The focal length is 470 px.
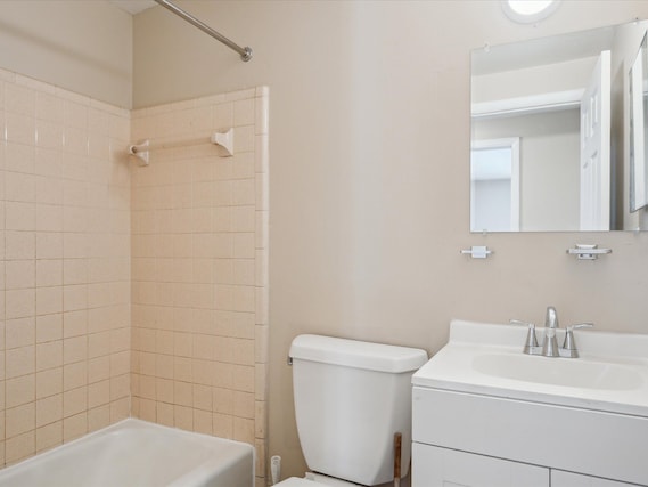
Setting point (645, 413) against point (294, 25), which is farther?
point (294, 25)

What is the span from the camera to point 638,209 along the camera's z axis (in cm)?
138

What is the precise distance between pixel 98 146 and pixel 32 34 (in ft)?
1.64

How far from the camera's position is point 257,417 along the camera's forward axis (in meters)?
1.97

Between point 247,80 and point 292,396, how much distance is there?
4.41 ft

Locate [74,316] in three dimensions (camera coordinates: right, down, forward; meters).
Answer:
(-1.09, 0.32, 2.05)

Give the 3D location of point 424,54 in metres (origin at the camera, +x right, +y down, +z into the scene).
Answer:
(0.36, -0.68, 1.68)

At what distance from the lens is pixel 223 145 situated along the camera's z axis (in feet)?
6.55

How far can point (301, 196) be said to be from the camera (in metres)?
1.90

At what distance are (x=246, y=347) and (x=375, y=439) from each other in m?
0.71

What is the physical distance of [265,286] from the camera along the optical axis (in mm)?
1959

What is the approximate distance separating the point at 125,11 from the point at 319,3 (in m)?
1.07

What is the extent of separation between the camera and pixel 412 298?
170 cm

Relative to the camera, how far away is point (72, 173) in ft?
6.75

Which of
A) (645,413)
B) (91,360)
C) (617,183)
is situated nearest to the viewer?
(645,413)

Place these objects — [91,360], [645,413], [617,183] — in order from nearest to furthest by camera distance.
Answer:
1. [645,413]
2. [617,183]
3. [91,360]

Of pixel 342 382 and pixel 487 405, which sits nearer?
pixel 487 405

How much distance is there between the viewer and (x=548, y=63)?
1.49 metres

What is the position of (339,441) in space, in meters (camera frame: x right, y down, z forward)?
(0.05, 0.68, 1.59)

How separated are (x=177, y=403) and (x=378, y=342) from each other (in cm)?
105

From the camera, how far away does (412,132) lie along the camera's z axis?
1.69 meters

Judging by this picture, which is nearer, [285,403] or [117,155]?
[285,403]

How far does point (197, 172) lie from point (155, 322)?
745 mm
